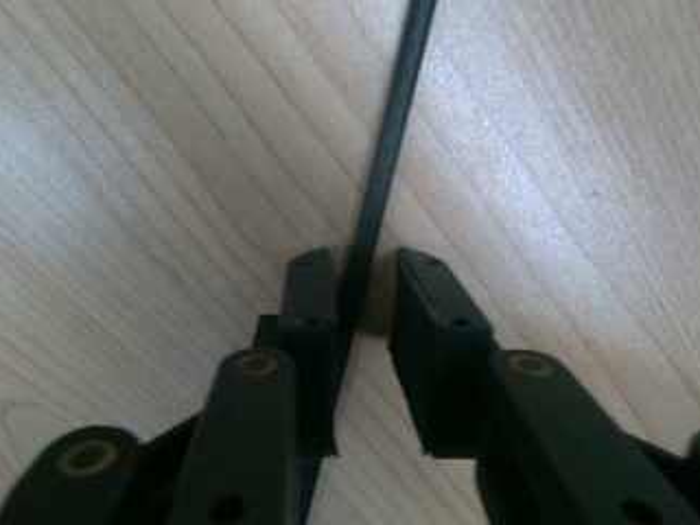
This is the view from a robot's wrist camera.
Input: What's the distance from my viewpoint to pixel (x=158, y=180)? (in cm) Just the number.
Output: 10.0
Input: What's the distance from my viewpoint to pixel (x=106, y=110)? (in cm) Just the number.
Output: 9.5
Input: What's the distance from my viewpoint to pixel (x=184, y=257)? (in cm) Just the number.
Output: 10.5
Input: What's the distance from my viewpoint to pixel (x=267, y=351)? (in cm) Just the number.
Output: 7.1
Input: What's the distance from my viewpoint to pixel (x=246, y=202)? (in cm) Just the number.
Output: 10.2
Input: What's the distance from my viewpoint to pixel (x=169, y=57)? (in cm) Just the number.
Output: 9.3
